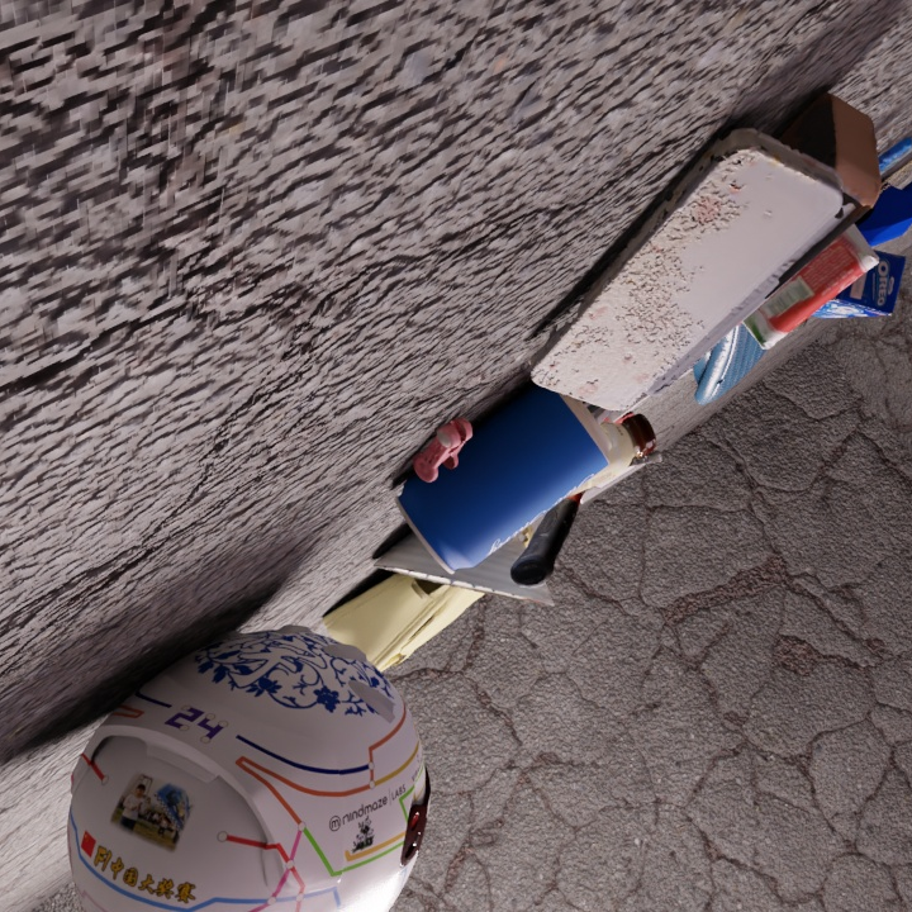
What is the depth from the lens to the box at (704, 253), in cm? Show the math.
Edge pixels: (552, 391), (859, 112)
Physical span parallel to the image plane ≈ 23.8 cm
Span in pixels = √((859 - 552)² + (391 - 112)²) = 415 px
Focal length ≈ 1160 px
Depth = focal length · physical span / span in pixels = 1160 · 23.8 / 415 = 66.5 cm
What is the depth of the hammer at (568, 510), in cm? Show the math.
Edge pixels: (654, 453), (526, 585)
Physical span parallel to the image plane ≈ 18.1 cm
Span in pixels = √((654 - 526)² + (585 - 453)²) = 184 px
Depth = focal length · physical span / span in pixels = 1160 · 18.1 / 184 = 114.1 cm
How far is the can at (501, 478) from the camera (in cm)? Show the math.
Edge pixels: (416, 534), (581, 409)
Physical span parallel to the image plane ≈ 14.7 cm
Span in pixels = √((581 - 416)² + (534 - 409)²) = 207 px
Depth = focal length · physical span / span in pixels = 1160 · 14.7 / 207 = 82.4 cm
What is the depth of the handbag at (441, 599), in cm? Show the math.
Edge pixels: (321, 624), (527, 541)
Physical span parallel to the image plane ≈ 25.1 cm
Span in pixels = √((527 - 321)² + (624 - 541)²) = 222 px
Depth = focal length · physical span / span in pixels = 1160 · 25.1 / 222 = 131.2 cm
